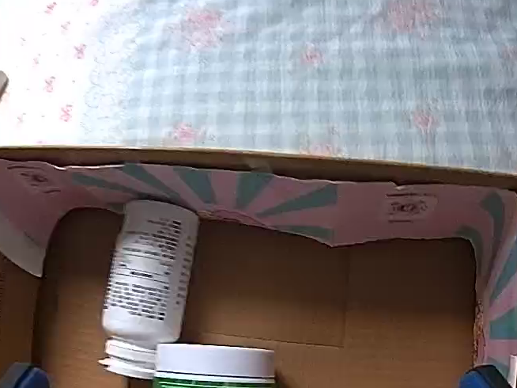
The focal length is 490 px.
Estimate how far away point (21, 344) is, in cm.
30.2
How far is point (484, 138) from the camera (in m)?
0.313
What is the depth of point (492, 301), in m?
0.245
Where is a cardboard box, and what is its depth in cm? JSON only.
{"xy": [369, 329], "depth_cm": 29.2}
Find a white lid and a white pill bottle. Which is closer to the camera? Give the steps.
White lid: pixel (176, 357), depth: about 24.7 cm
White pill bottle: pixel (145, 297), depth: about 27.7 cm
Depths: 24.7 < 27.7
Closer: white lid
